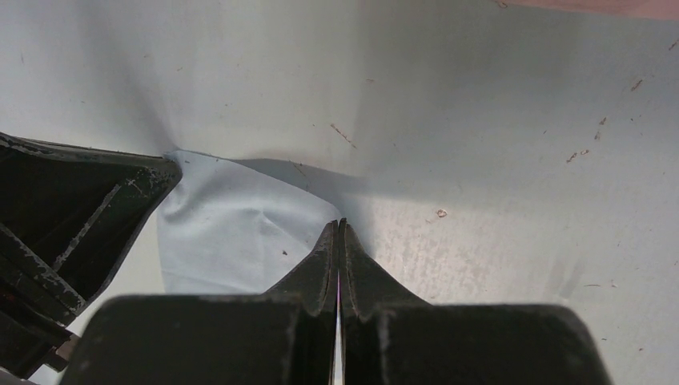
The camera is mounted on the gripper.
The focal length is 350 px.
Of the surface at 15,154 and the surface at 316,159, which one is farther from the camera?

the surface at 316,159

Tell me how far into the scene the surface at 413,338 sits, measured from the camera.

1.2 inches

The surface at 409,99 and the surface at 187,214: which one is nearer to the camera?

the surface at 409,99

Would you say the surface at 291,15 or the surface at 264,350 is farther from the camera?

the surface at 291,15

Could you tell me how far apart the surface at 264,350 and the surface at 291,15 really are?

5.8 inches

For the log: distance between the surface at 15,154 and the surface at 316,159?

4.3 inches

